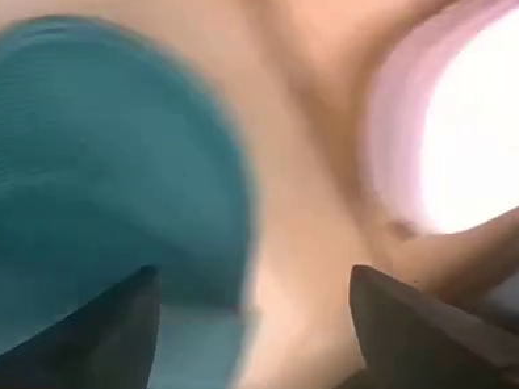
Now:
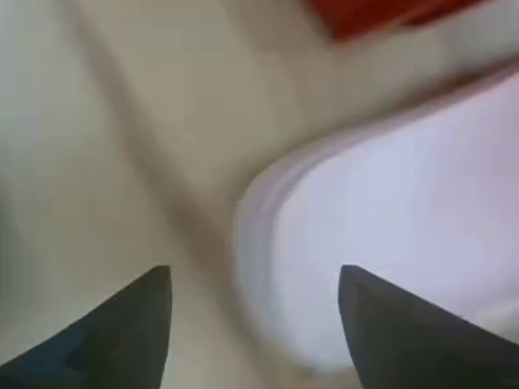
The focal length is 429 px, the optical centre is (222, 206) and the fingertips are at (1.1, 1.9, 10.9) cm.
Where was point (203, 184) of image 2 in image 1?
[323, 58]
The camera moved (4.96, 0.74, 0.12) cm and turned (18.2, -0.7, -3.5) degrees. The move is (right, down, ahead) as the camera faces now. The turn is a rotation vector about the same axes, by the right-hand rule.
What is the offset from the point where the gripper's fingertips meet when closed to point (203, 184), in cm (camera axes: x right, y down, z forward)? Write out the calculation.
Same point in image 1: (323, 58)
Lens distortion: small
With the camera's turn undone = (323, 58) rotated by (-18.2, 0.7, 3.5) degrees = (327, 206)
Parallax in x = 327 - 203 = 124 px
Pixels from centre = 327 - 222 = 105 px
Depth = (focal length × move right - pixels from centre × move ahead) / parallax = (429 × 4.96 - 105 × 0.12) / 124 = (2127.84 - 12.6) / 124 = 2115.24 / 124 = 17.1 cm
Right of the camera = (x - centre x) × depth / focal length = (203 - 222) × 17.1 / 429 = -0.8 cm
Down from the camera = (y - centre y) × depth / focal length = (184 - 206) × 17.1 / 429 = -0.9 cm
From the fingertips = (right, down, depth) - fingertips = (-0.8, -0.9, 17.1) - (1.1, 1.9, 10.9) = (-1.9, -2.8, 6.2) cm
Between the fingers? no
